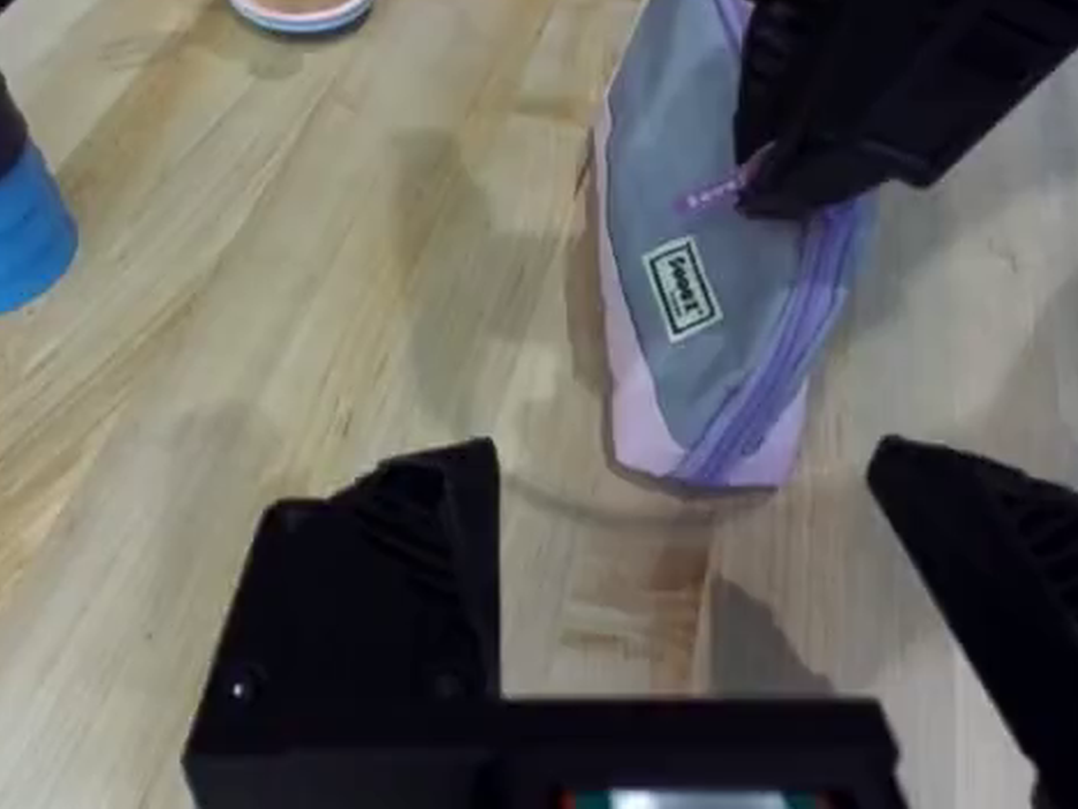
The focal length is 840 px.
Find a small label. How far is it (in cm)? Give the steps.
Location: (673, 263)
Edges: (668, 245), (697, 332)
Size in pixels = sqrt((697 - 668)^2 + (332 - 245)^2) = 92 px
True size: about 3.5 cm
Depth = focal length * true size / size in pixels = 840 * 3.5 / 92 = 32.0 cm
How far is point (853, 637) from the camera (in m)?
0.299
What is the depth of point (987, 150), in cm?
44.3
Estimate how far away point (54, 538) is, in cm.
29.5
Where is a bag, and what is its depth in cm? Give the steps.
Location: (724, 282)
Edges: (600, 232), (867, 232)
Size in pixels = 867 - 600 = 267 px
True size: about 10.3 cm
Depth = focal length * true size / size in pixels = 840 * 10.3 / 267 = 32.4 cm
